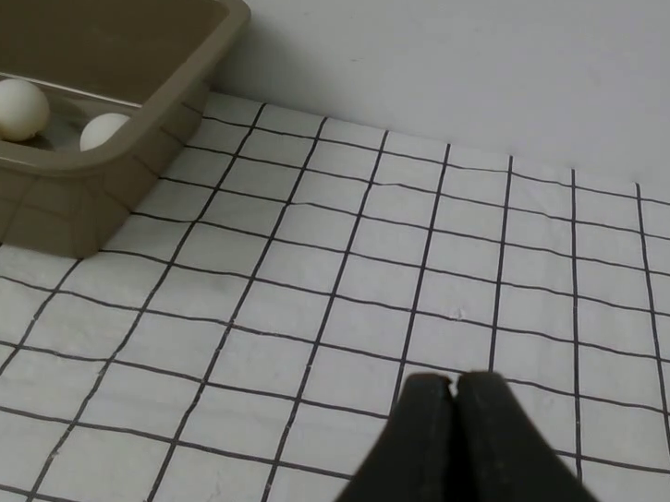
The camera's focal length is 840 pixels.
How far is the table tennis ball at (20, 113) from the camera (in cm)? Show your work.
Real size ≈ 3.9 cm
Edge pixels: (0, 81), (34, 134)
Size in pixels = sqrt((34 - 0)^2 + (134 - 81)^2) = 63 px
Distance = focal length * real size / size in pixels = 840 * 3.9 / 63 = 52.0 cm
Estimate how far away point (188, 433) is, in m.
0.400
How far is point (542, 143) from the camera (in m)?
0.625
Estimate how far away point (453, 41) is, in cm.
59.0
